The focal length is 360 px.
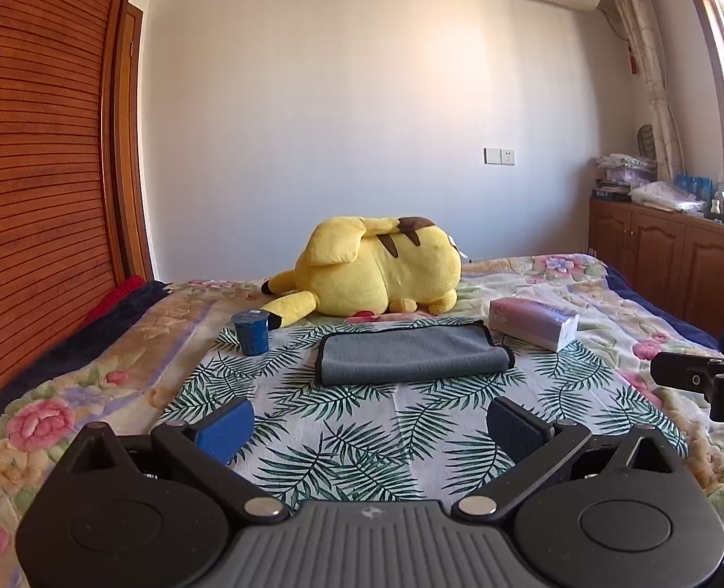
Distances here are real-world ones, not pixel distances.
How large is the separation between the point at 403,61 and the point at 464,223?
0.906m

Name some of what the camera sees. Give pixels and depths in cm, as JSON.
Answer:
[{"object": "small blue cup", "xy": [252, 331], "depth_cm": 58.3}, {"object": "yellow plush toy", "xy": [380, 276], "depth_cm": 79.6}, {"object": "bed", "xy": [627, 330], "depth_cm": 63.8}, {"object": "grey towel", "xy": [413, 351], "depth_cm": 56.2}, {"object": "tissue box", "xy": [535, 322], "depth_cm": 56.7}, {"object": "palm-leaf sheet", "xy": [349, 446], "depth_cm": 37.0}]

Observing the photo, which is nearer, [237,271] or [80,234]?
[80,234]

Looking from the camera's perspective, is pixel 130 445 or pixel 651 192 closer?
pixel 130 445

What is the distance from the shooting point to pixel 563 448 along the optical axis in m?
0.074

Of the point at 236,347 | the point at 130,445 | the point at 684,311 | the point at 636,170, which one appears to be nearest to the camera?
the point at 130,445

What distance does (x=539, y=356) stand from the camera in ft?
1.760

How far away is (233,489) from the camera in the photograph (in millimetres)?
63

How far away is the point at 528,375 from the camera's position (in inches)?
19.08

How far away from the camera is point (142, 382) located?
518 millimetres

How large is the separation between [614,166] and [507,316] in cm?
154.3

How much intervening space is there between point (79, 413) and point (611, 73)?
2.656 meters

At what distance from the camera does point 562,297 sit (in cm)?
84.2

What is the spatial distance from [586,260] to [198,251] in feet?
5.939

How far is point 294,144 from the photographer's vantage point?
5.469 feet

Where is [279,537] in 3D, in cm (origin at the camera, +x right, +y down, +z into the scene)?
(-1.4, 4.0, 5.0)

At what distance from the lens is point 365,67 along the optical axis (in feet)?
5.106

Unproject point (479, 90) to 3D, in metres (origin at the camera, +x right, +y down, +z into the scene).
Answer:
(0.590, -1.059, 1.585)
